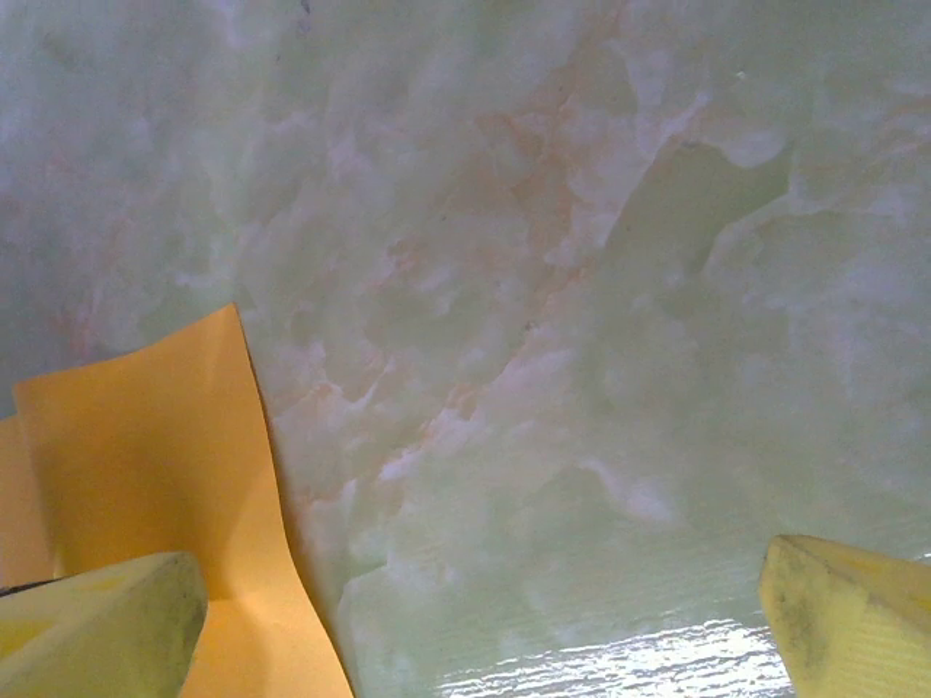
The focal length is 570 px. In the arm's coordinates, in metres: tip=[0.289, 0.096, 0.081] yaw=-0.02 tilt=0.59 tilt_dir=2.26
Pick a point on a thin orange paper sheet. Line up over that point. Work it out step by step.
Thin orange paper sheet: pixel (147, 442)
Where the gripper would land: (580, 478)
Error right in the image ≈ -0.169 m
Error up in the image ≈ 0.004 m
Image right, in the arm's axes = (cos(yaw), sin(yaw)) = (cos(-0.02), sin(-0.02)) = (1.000, -0.020)
Image up, in the arm's axes = (-sin(yaw), cos(yaw)) = (0.020, 1.000)
Move = error right × image right + error up × image up = -0.169 × (1.000, -0.020) + 0.004 × (0.020, 1.000) = (-0.169, 0.007) m
Target = tip + move = (0.289, 0.096) + (-0.169, 0.007) = (0.120, 0.103) m
Length of the move = √((-0.169)² + 0.007²) = 0.169 m
Lined up before the move (within 0.02 m)? 0.169 ≥ 0.02, so no
